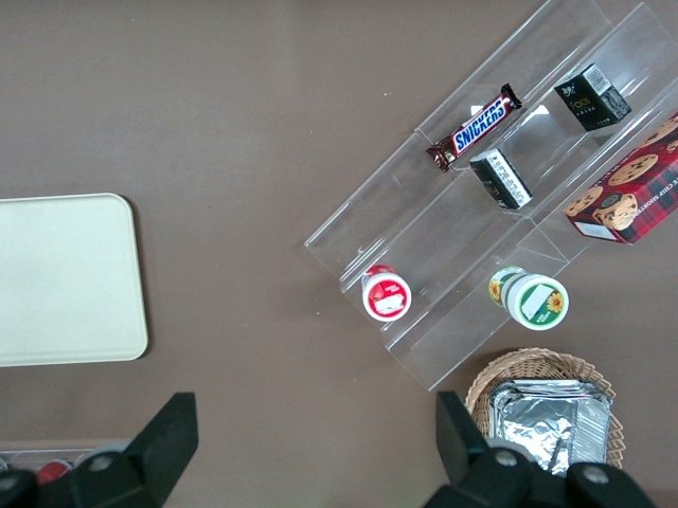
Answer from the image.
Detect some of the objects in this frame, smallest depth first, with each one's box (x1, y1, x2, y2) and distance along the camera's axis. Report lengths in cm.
- white round container: [489, 267, 569, 330]; 39.0 cm
- white round container: [362, 265, 412, 322]; 42.9 cm
- chocolate bar: [469, 149, 532, 210]; 42.9 cm
- chocolate bar: [427, 84, 522, 173]; 50.4 cm
- clear acrylic shelf: [306, 0, 678, 389]; 62.1 cm
- wicker basket: [465, 348, 626, 469]; 63.6 cm

